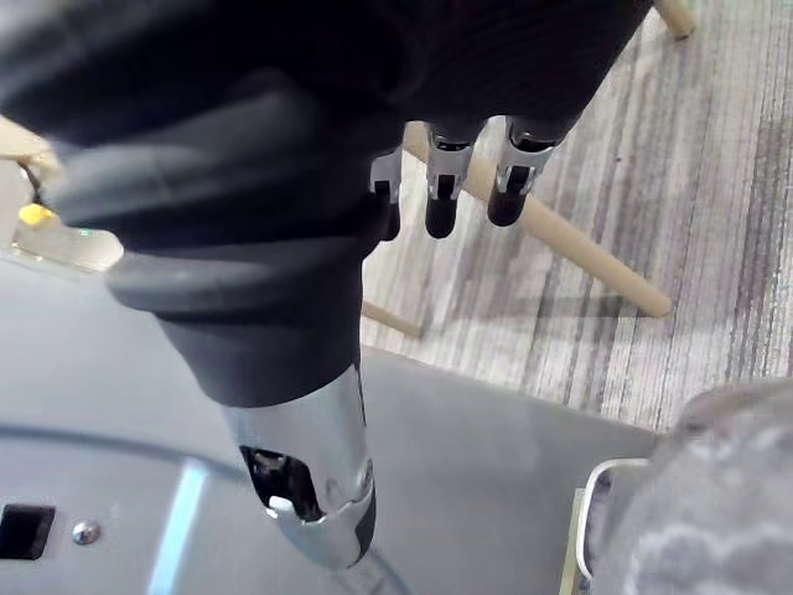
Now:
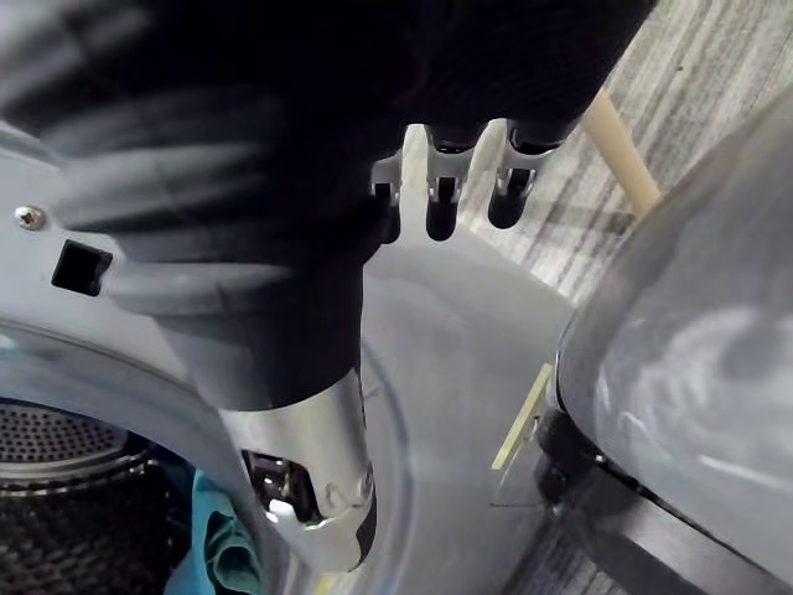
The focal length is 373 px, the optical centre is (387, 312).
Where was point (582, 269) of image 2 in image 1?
[590, 358]
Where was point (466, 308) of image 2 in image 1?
[464, 453]
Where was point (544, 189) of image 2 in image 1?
[528, 287]
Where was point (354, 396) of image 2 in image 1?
on the gripper
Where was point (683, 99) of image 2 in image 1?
[631, 184]
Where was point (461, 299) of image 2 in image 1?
[455, 445]
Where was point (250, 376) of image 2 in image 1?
on the gripper
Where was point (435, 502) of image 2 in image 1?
out of view
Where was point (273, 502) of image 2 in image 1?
on the gripper
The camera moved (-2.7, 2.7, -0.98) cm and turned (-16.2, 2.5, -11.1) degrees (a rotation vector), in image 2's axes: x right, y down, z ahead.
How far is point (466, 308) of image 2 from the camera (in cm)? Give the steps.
In image 1: (464, 453)
Lens distortion: small
Without the rotation = (464, 453) rotated by (16.2, -2.5, 11.1) degrees = (426, 351)
Shift in y = 351 - 308 = 43 px
Pixels from centre = 351 - 312 = 39 px
Depth = (focal length * move down - pixels from centre * move ahead) / shift = (373 * 2.7 - 39 * (-0.98)) / 43 = (1007.1 - (-38.22)) / 43 = 1045.32 / 43 = 24.3 cm
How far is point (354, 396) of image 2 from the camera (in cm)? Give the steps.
In image 1: it moves with the camera, so can't triangulate
Estimated depth: about 7.6 cm
